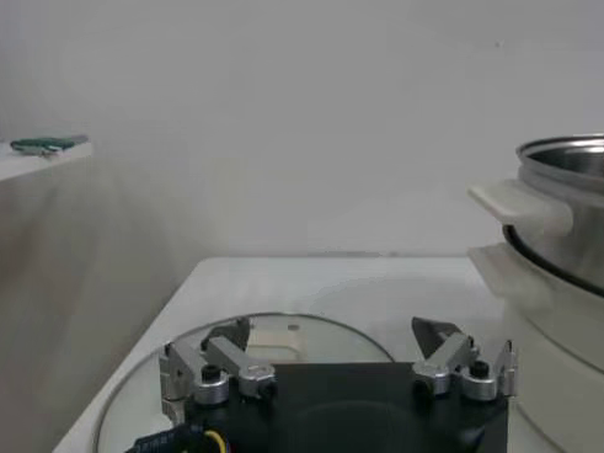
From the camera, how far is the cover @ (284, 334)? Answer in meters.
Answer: About 0.36 m from the camera.
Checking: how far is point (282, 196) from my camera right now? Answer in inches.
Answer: It's 26 in away.
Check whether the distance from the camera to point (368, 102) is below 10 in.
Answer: no
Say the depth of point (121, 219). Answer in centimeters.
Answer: About 69 cm.
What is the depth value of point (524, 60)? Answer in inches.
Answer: Approximately 22 in.
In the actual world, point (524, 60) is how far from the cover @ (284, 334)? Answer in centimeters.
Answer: About 50 cm, straight-line.
